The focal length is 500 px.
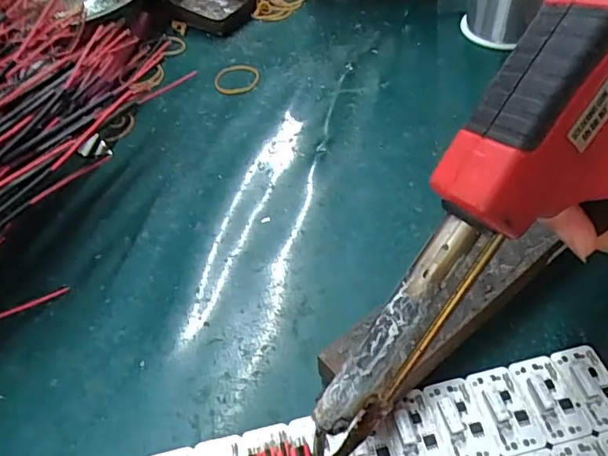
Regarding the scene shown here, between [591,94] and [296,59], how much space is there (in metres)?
0.286

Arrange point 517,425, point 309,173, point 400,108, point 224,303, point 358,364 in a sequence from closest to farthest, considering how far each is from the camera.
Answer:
point 358,364, point 517,425, point 224,303, point 309,173, point 400,108

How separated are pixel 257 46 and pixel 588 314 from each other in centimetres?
31.0

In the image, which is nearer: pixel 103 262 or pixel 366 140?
pixel 103 262

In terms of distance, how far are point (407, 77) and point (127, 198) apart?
21.9cm

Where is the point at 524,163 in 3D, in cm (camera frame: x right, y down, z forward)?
(6.2, -1.8, 14.2)

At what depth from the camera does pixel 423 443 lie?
20.2 cm

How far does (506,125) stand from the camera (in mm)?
145

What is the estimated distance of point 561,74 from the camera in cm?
13.8

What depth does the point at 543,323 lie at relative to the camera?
23.3 cm

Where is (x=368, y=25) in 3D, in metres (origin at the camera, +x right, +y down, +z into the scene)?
(0.055, -0.174, 0.430)

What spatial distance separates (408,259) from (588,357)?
3.60 inches

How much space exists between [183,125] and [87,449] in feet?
0.712

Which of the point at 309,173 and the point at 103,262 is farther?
the point at 309,173

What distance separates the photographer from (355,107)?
0.351 meters

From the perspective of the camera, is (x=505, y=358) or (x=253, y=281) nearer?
(x=505, y=358)

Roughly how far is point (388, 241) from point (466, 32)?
22.8cm

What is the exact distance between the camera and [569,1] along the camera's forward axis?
0.143 m

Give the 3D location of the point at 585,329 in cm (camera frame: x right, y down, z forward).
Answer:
(12.9, 4.7, 22.9)

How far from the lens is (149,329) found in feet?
0.804

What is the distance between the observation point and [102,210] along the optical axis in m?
0.302

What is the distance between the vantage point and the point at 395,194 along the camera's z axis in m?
0.294

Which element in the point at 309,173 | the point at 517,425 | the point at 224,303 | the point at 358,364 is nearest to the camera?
the point at 358,364
